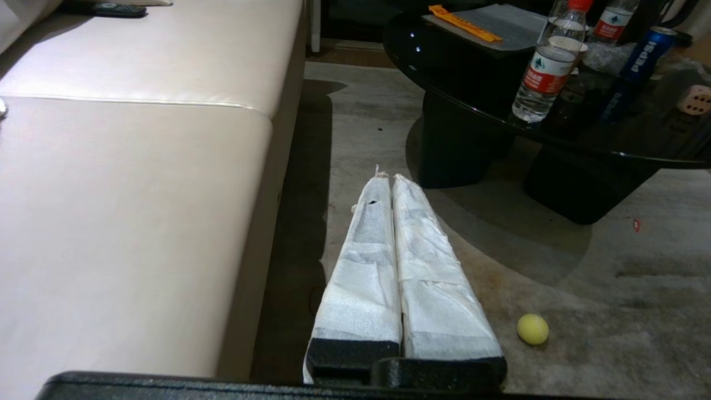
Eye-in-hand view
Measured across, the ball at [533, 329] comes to 7.0cm.
